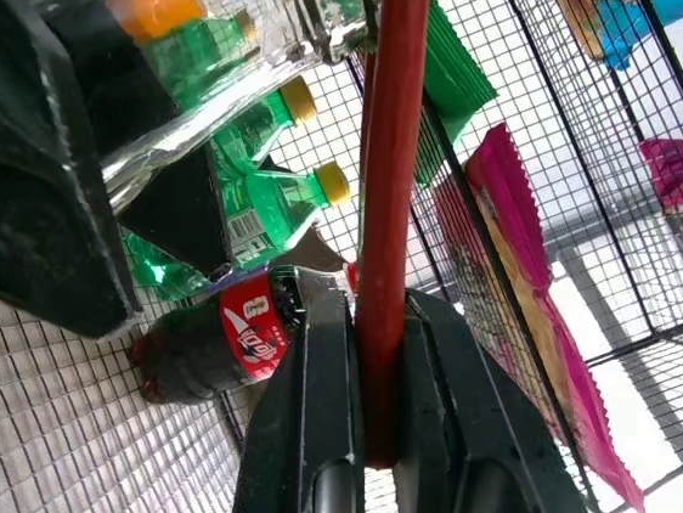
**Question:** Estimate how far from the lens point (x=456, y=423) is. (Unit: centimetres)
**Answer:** 6.3 cm

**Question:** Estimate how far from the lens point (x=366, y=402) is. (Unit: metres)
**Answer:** 0.075 m

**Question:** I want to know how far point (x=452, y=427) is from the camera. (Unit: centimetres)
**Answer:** 6.3 cm

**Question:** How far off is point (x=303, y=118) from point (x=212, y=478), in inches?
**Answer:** 9.9 in

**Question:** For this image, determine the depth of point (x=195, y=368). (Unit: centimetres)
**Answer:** 26.5 cm

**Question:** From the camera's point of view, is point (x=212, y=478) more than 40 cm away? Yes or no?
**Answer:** no

